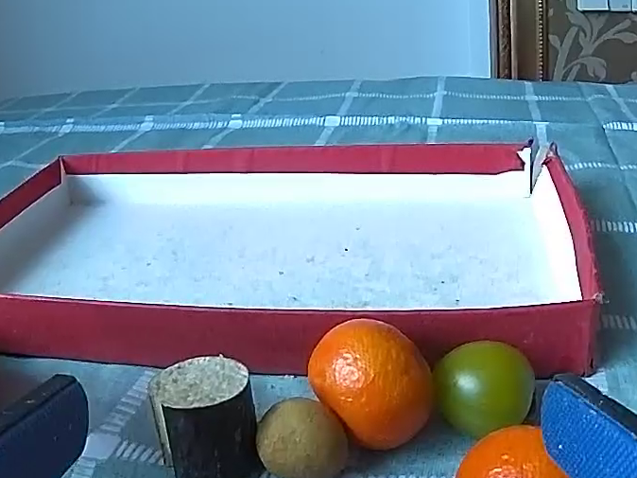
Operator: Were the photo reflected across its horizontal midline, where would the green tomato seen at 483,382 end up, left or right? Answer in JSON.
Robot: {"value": "right"}
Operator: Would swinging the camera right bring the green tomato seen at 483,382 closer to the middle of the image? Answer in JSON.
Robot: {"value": "yes"}
